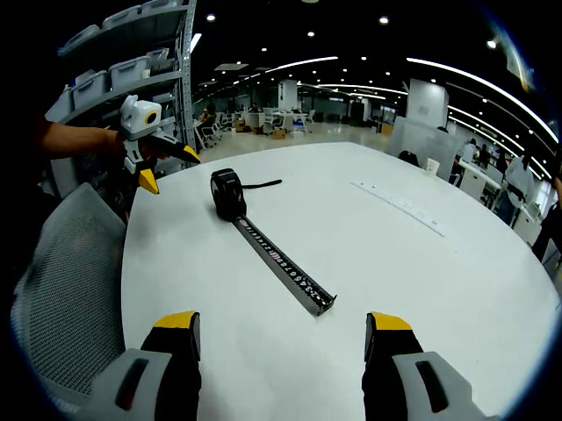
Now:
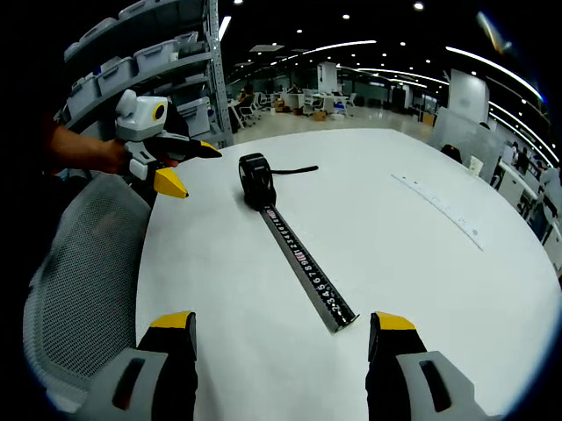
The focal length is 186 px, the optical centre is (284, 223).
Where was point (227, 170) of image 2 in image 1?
[198, 186]
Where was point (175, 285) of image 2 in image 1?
[159, 293]
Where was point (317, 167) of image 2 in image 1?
[281, 181]
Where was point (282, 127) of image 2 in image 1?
[242, 147]
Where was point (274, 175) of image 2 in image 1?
[243, 189]
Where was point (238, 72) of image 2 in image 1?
[201, 91]
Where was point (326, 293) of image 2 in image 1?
[303, 283]
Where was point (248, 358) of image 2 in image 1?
[242, 351]
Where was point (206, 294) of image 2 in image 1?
[191, 297]
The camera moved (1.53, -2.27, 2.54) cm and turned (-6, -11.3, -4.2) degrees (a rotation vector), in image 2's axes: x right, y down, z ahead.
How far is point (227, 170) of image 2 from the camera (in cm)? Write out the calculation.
Match in image 1: (198, 186)
Lens distortion: too large to triangulate
Depth by eye ≈ 46.4 cm
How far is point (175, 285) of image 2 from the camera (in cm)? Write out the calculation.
Match in image 1: (159, 293)
Lens distortion: too large to triangulate
Depth by eye ≈ 21.1 cm
